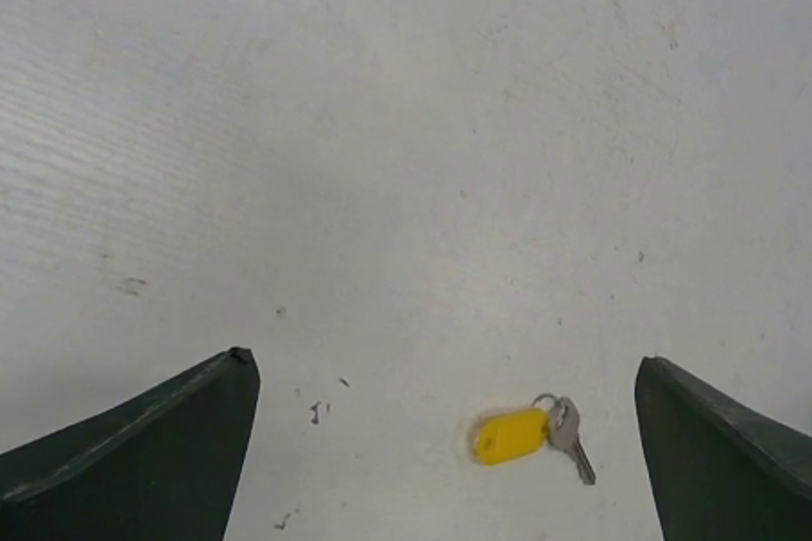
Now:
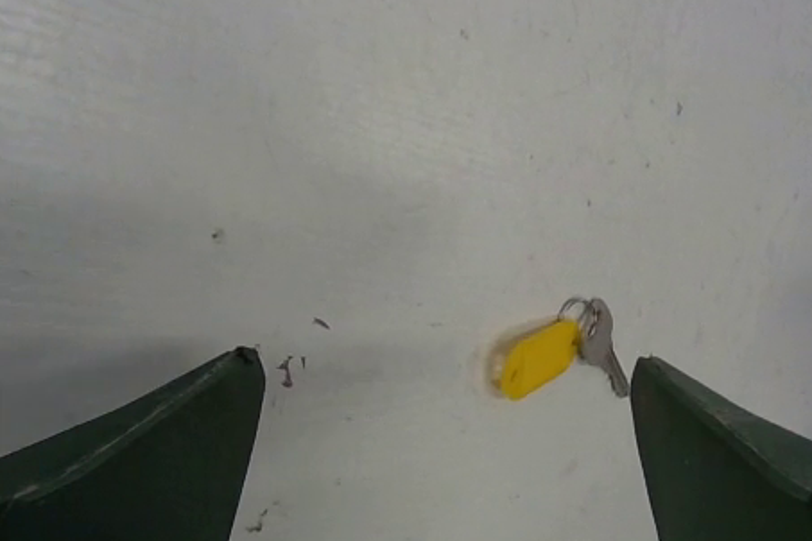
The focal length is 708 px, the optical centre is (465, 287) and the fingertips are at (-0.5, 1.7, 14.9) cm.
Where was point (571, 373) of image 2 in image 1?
[541, 454]
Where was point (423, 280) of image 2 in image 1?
[422, 362]
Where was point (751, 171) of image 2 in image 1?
[713, 311]
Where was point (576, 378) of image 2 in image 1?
[545, 460]
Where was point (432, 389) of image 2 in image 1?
[424, 446]
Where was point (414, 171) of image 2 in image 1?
[420, 283]
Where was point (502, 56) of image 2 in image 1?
[492, 210]
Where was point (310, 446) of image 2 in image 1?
[326, 472]
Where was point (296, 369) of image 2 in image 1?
[322, 412]
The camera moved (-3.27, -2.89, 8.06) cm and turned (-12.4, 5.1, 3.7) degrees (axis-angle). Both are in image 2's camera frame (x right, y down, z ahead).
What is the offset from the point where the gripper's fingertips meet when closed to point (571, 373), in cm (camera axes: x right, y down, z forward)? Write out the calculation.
Match in image 1: (541, 454)
Lens distortion: small
Without the rotation = (541, 454) rotated by (12.4, -5.1, -3.7) degrees = (482, 294)
Parallax in x = 482 − 571 = -89 px
Pixels from centre = 482 − 465 = 17 px
Depth = (focal length × move right − pixels from centre × move ahead) ÷ parallax = (708 × (-3.27) − 17 × 8.06) ÷ (-89) = (-2315.16 − 137.02) ÷ (-89) = -2452.18 ÷ (-89) = 27.6 cm
Right of the camera = (x − centre x) × depth ÷ focal length = (571 − 465) × 27.6 ÷ 708 = 4.1 cm
Down from the camera = (y − centre y) × depth ÷ focal length = (373 − 287) × 27.6 ÷ 708 = 3.4 cm
From the fingertips = (right, down, depth) − fingertips = (4.1, 3.4, 27.6) − (-0.5, 1.7, 14.9) = (4.6, 1.7, 12.7) cm
Between the fingers? no
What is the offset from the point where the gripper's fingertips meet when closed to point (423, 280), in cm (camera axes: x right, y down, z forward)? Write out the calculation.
Match in image 1: (422, 362)
Lens distortion: small
Without the rotation = (422, 362) rotated by (12.4, -5.1, -3.7) degrees = (358, 213)
Parallax in y = 213 − 280 = -67 px
Pixels from centre = 213 − 287 = -74 px
Depth = (focal length × move down − pixels from centre × move ahead) ÷ parallax = (708 × (-2.89) − (-74) × 8.06) ÷ (-67) = (-2046.12 − (-596.44)) ÷ (-67) = -1449.68 ÷ (-67) = 21.6 cm
Right of the camera = (x − centre x) × depth ÷ focal length = (423 − 465) × 21.6 ÷ 708 = -1.3 cm
Down from the camera = (y − centre y) × depth ÷ focal length = (280 − 287) × 21.6 ÷ 708 = -0.2 cm
From the fingertips = (right, down, depth) − fingertips = (-1.3, -0.2, 21.6) − (-0.5, 1.7, 14.9) = (-0.8, -1.9, 6.7) cm
Between the fingers? no
